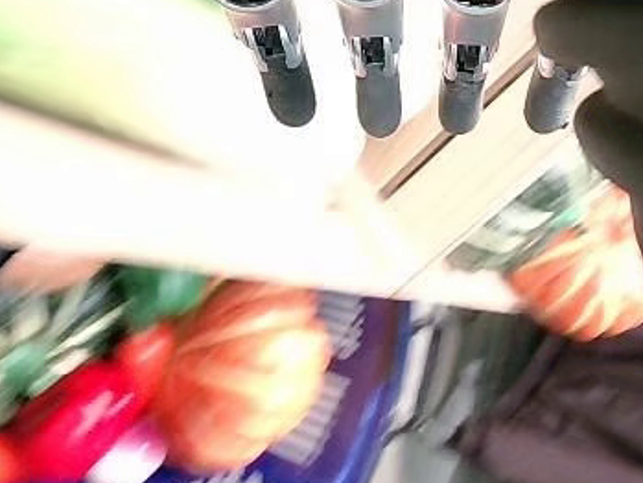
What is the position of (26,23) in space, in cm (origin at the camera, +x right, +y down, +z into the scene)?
(-10.7, -8.1, 24.3)

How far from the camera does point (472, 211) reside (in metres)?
0.420

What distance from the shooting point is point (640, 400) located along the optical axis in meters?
1.176

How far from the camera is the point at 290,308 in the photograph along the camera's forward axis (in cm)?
58.6

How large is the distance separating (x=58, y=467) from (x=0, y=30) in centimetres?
39.5

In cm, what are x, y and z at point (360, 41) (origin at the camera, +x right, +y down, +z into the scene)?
(1.0, -5.1, 15.0)

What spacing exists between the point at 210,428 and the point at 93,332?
0.453 ft

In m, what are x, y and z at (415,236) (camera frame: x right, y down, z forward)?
(0.073, -0.003, 0.443)

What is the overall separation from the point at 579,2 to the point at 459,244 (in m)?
0.381

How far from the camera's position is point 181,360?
0.576 metres

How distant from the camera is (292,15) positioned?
0.135 metres

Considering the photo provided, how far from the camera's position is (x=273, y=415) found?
1.885 feet

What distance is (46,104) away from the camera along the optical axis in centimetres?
27.3

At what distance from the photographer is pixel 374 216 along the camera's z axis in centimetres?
43.8

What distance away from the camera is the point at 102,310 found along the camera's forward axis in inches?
22.00

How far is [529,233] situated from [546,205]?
2.7 cm
